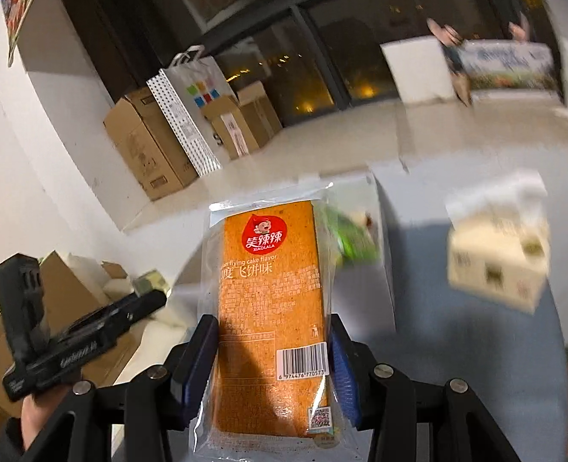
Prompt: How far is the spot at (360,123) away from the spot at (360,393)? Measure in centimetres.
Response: Just about 66.0 centimetres.

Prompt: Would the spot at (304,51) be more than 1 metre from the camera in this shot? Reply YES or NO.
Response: NO

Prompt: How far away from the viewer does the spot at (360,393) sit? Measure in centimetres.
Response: It's roughly 6.7 centimetres from the lens.

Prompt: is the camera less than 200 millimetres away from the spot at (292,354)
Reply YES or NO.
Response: YES

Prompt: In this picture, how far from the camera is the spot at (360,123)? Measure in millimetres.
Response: Roughly 616 millimetres from the viewpoint.

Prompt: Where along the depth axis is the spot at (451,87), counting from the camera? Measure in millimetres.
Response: The depth is 514 millimetres.

